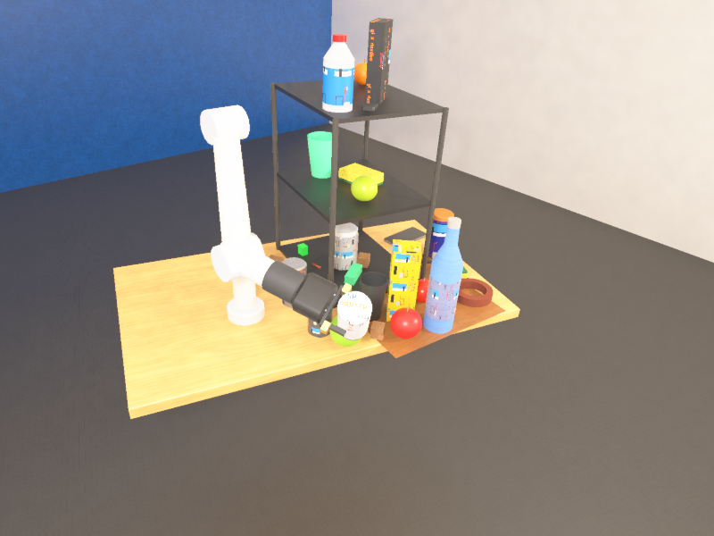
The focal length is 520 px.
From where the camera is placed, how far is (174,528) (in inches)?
63.80

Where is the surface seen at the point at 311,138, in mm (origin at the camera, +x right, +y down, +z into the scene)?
(-123, -353, 1426)

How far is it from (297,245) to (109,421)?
1037 millimetres

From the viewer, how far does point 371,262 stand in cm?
158.5

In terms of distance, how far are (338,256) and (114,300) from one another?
5.314ft

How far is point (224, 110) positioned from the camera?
1084 mm

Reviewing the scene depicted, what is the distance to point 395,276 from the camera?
4.191 feet

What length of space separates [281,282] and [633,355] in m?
2.113

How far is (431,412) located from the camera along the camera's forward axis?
2.087 metres

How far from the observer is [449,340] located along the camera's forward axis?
8.135 feet

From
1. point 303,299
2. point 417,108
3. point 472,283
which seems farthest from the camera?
point 472,283

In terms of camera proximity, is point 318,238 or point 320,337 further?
point 318,238

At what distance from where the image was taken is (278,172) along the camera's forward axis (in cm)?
150.5

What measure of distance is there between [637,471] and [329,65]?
5.806ft

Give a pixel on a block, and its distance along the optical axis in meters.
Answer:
(352, 273), 1.475 meters

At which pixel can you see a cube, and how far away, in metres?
(377, 330), 1.271 metres

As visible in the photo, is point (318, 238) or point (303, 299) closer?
point (303, 299)

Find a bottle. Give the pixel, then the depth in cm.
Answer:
(444, 282), 124.0 cm

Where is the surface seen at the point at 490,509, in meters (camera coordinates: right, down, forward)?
(0.443, 0.802, 1.731)

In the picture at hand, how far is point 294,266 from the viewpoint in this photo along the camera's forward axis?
1326 millimetres
